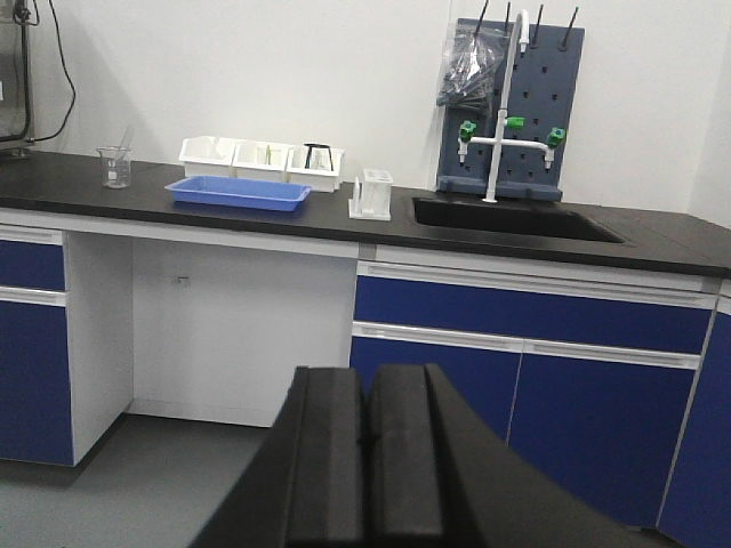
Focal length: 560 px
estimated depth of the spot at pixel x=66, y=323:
4.4 feet
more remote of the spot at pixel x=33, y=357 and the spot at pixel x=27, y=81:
The spot at pixel x=27, y=81
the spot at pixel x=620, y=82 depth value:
5.9 feet
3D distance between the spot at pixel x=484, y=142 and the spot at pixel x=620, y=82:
1.7 feet
